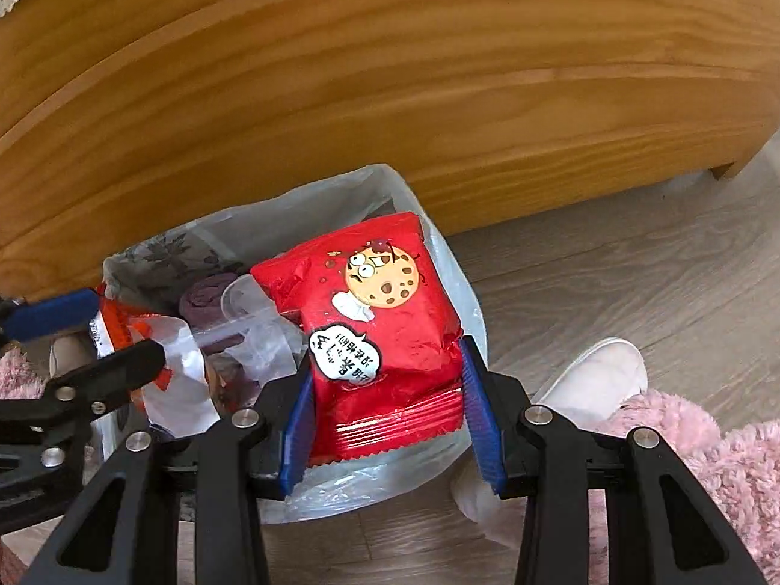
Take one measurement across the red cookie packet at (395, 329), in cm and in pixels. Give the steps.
True size ≈ 4.5 cm
Edges: (310, 356), (455, 311)
Apparent size = √((455 - 310)² + (356 - 311)²) = 152 px
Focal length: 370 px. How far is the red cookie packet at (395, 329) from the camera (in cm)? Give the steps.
Depth = focal length · true size / apparent size = 370 · 4.5 / 152 = 11.0 cm
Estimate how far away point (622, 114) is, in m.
0.243
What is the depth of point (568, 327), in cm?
38.3
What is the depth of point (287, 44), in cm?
14.4
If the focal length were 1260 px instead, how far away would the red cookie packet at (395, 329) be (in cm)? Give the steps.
Depth = focal length · true size / apparent size = 1260 · 4.5 / 152 = 37.3 cm
